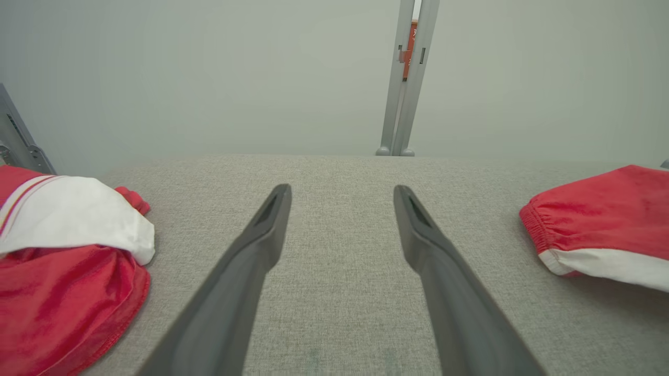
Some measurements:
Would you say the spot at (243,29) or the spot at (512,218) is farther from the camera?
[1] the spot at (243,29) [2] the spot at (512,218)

1

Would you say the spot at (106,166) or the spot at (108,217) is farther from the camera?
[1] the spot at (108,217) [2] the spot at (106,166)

2

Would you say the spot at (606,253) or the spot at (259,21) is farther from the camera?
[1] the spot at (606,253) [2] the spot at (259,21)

2

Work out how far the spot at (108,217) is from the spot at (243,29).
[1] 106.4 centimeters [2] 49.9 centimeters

2

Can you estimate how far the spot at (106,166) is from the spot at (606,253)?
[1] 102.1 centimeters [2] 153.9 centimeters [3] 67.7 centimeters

1

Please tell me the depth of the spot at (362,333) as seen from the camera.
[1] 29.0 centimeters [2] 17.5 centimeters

2

